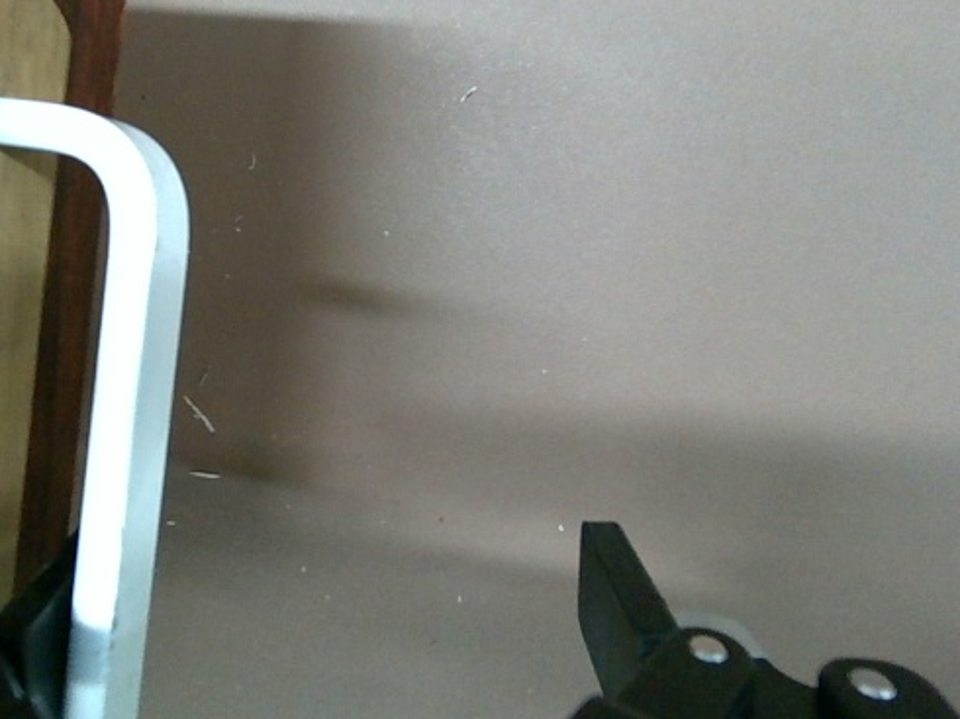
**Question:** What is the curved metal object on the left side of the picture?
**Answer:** A metal handle

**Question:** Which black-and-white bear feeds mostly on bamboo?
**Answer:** The giant panda

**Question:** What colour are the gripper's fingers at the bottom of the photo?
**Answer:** Black

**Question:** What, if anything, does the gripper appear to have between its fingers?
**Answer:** A metal handle

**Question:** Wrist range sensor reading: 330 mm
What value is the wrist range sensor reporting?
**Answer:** 330 mm

**Question:** Does the handle at (138, 369) lie on the left-hand or right-hand side of the gripper?
**Answer:** left

